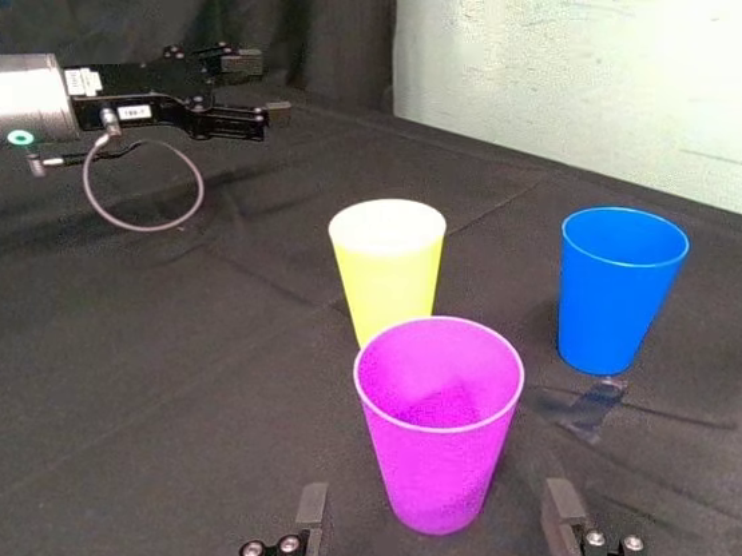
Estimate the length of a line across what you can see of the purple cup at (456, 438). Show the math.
Actual size ≈ 8.9 cm
Endpoints: (422, 318), (478, 512)
Size in the image = sqrt((478 - 422)^2 + (512 - 318)^2) = 202 px
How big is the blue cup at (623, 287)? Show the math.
Actual size ≈ 9.3 cm
Endpoints: (621, 370), (626, 208)
Size in the image = sqrt((626 - 621)^2 + (370 - 208)^2) = 162 px
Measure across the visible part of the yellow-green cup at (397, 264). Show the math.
Actual size ≈ 5.5 cm
Endpoints: (342, 279), (441, 253)
Size in the image = sqrt((441 - 342)^2 + (279 - 253)^2) = 102 px
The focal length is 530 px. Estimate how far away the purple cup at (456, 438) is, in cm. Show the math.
Depth = focal length * actual size / size in the image = 530 * 8.9 / 202 = 23.4 cm
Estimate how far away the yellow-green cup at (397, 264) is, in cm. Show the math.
Depth = focal length * actual size / size in the image = 530 * 5.5 / 102 = 28.6 cm
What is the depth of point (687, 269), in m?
0.397
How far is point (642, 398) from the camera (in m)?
0.296
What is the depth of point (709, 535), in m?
0.231
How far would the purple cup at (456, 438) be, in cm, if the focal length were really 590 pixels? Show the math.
Depth = focal length * actual size / size in the image = 590 * 8.9 / 202 = 26.0 cm
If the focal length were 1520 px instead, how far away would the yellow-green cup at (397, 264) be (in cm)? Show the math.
Depth = focal length * actual size / size in the image = 1520 * 5.5 / 102 = 82.0 cm
